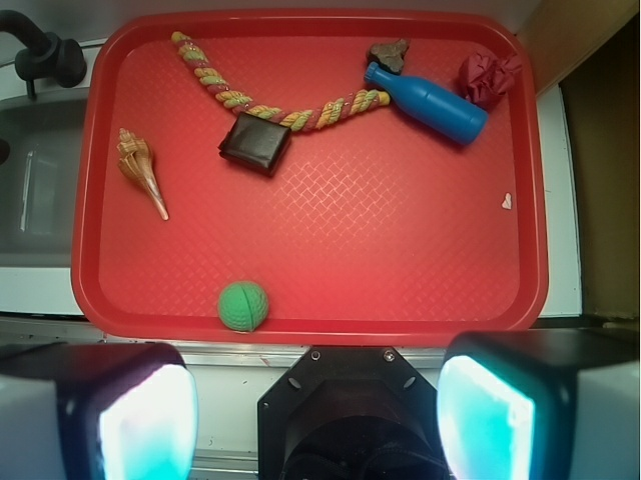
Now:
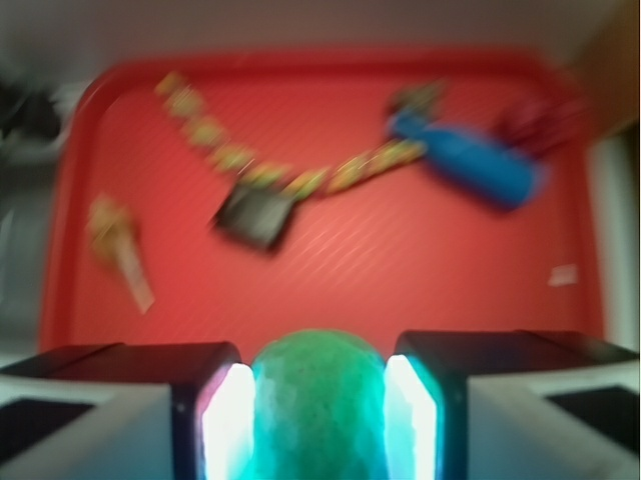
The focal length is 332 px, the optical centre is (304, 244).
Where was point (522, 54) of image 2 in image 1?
[479, 18]
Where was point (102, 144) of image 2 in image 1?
[123, 85]
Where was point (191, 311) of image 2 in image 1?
[202, 223]
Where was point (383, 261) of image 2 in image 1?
[359, 184]
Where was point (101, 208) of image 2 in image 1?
[124, 138]
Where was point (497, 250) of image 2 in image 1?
[451, 177]
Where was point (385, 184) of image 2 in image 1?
[362, 122]
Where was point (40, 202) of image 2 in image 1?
[67, 135]
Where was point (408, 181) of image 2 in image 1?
[382, 120]
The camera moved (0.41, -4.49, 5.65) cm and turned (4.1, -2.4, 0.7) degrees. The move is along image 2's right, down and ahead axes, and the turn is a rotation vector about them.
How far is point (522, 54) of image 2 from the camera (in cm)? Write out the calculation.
Match in image 1: (479, 18)
Lens distortion: too large to triangulate
Estimated depth ≈ 23.8 cm
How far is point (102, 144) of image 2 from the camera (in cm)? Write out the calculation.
Match in image 1: (123, 85)
Lens distortion: too large to triangulate
Estimated depth ≈ 26.0 cm
